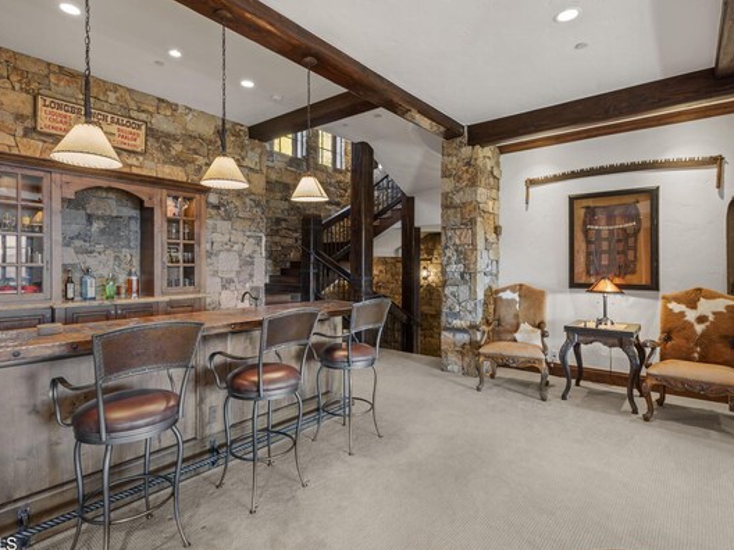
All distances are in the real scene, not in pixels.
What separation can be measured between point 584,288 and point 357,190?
3265mm

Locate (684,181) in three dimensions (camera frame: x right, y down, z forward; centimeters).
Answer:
(314, -93, 408)

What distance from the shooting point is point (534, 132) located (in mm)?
4407

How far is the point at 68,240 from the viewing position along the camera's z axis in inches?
156

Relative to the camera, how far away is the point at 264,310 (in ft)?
10.2

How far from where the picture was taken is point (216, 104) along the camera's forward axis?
466 cm

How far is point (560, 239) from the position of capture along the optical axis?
189 inches

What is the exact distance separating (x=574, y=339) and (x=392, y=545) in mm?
2931

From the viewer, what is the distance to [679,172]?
4102mm

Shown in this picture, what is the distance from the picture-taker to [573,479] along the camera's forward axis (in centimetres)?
249

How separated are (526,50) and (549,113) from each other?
129 cm

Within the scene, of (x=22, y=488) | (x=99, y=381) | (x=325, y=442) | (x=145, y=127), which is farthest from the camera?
(x=145, y=127)

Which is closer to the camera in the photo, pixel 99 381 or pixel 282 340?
pixel 99 381

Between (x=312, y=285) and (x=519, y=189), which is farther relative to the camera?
(x=312, y=285)

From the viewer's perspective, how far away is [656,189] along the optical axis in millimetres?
4194

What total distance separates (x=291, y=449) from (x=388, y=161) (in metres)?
4.83

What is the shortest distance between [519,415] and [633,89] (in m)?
3.15

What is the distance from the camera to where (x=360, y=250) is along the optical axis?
6.06 metres

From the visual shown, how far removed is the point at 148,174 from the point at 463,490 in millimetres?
4197

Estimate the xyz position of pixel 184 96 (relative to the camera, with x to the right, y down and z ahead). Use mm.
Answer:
(-2003, -1954, 4425)

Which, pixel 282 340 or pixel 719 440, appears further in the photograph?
pixel 719 440

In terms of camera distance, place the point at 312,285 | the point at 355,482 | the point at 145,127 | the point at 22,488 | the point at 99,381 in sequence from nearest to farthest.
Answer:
the point at 99,381, the point at 22,488, the point at 355,482, the point at 145,127, the point at 312,285

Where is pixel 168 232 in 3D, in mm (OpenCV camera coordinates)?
(-2164, -462, 4414)
